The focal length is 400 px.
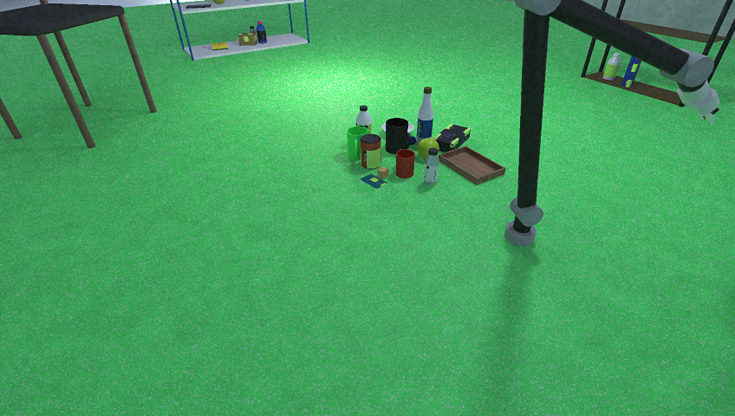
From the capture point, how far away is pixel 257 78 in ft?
7.66

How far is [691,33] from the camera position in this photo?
188.9cm

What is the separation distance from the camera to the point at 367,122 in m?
1.54

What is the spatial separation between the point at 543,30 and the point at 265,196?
0.92 metres

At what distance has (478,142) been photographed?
162.7cm

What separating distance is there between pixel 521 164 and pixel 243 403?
80.6 centimetres

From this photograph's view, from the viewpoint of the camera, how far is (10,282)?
1016 mm

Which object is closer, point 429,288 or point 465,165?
point 429,288

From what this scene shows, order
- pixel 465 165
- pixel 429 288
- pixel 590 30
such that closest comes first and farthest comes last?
pixel 590 30
pixel 429 288
pixel 465 165

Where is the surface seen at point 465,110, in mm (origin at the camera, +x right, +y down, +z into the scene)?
(469, -465, 1904)

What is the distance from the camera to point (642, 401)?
74.6 centimetres

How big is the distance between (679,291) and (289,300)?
0.94m

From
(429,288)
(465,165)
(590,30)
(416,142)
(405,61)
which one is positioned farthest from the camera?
(405,61)

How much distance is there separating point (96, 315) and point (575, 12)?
120.5 cm

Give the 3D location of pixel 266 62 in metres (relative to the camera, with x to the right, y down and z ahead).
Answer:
(-0.656, -0.943, 2.594)

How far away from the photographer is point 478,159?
4.931ft

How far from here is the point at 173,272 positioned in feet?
3.40

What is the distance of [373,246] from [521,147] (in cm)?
46.0

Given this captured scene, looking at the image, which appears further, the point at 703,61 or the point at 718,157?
the point at 718,157

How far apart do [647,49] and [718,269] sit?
63.0 centimetres

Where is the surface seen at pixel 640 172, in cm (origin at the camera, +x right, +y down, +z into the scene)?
(97.1, -12.5, 141.9)

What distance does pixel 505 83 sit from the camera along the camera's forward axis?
221.1 centimetres
